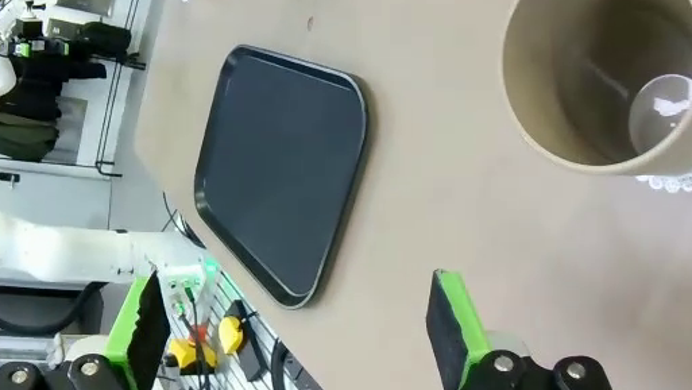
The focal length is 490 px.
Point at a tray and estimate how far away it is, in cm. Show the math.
Pixel: (283, 150)
Edge pixels: (250, 272), (306, 62)
Size in the image = √((306 − 250)² + (272 − 62)²) = 217 px
Physical size ≈ 26.4 cm
Depth = focal length × physical size ÷ size in the image = 490 × 26.4 ÷ 217 = 59.6 cm
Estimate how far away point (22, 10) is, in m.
0.967
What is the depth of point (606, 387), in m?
0.078
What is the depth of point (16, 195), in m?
3.861
